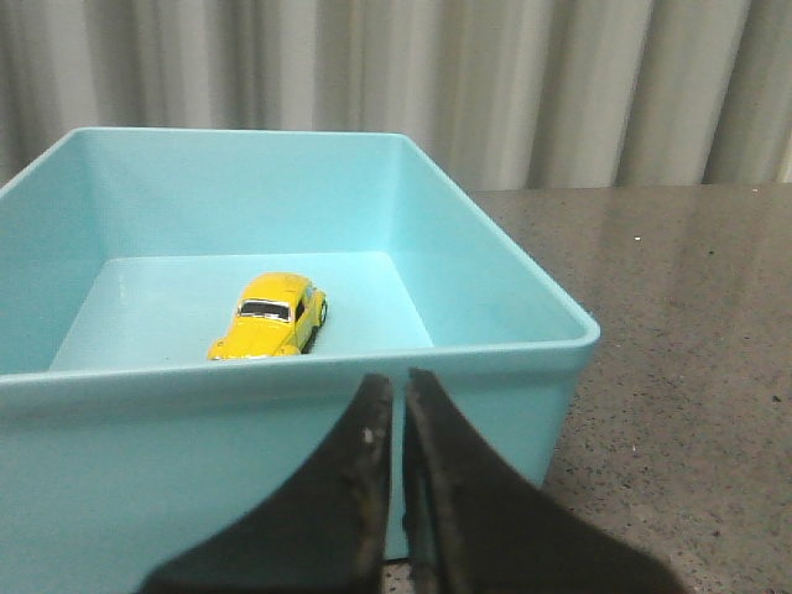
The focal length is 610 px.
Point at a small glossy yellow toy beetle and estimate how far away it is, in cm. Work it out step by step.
Position in the image: (281, 308)
Endpoints: (237, 306), (305, 345)
Apparent span = √((305 - 237)² + (345 - 306)²) = 78 px
True span ≈ 4.4 cm
Depth = focal length × true span / apparent span = 610 × 4.4 / 78 = 34.4 cm
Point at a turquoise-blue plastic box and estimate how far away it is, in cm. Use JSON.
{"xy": [139, 444], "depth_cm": 18.5}
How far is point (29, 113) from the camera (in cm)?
60.8
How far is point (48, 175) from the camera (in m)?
0.360
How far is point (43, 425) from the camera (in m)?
0.175
